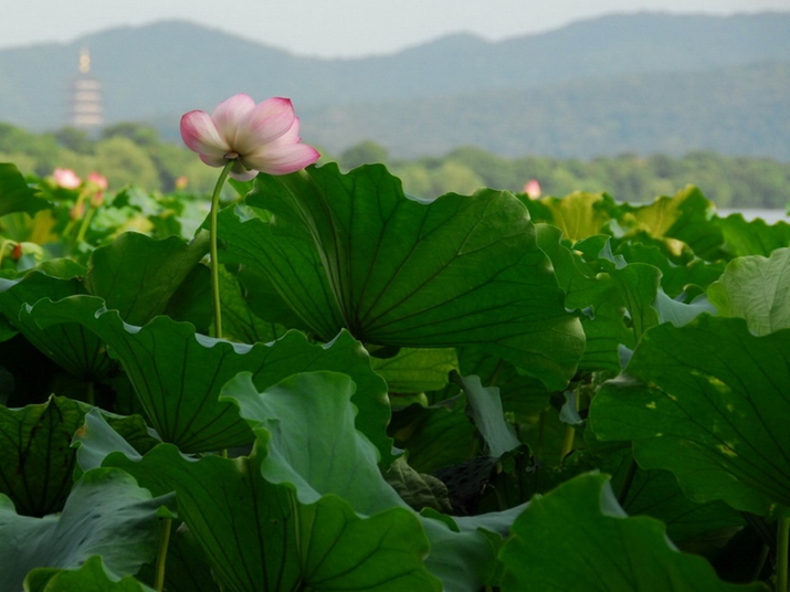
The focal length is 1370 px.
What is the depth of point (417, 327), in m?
1.809
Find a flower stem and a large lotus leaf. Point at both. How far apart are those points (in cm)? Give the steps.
Flower stem: at (216, 246), depth ≈ 177.0 cm
Large lotus leaf: at (206, 367), depth ≈ 159.1 cm
Offset in the image plane ≈ 14.0 cm
Depth offset = 177.0 − 159.1 = 17.9 cm
Straight-line distance = √(offset in the image plane² + depth offset²) = √(14.0² + 17.9²) = 22.7 cm
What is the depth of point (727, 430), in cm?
140.3
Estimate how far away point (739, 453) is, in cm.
141.2
